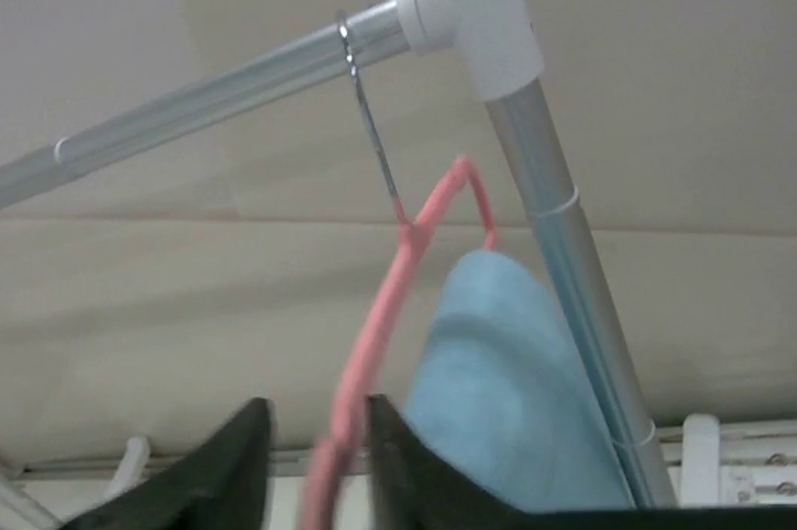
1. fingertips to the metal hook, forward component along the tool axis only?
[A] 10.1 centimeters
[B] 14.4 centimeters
[B] 14.4 centimeters
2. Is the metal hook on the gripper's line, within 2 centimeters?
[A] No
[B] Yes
[A] No
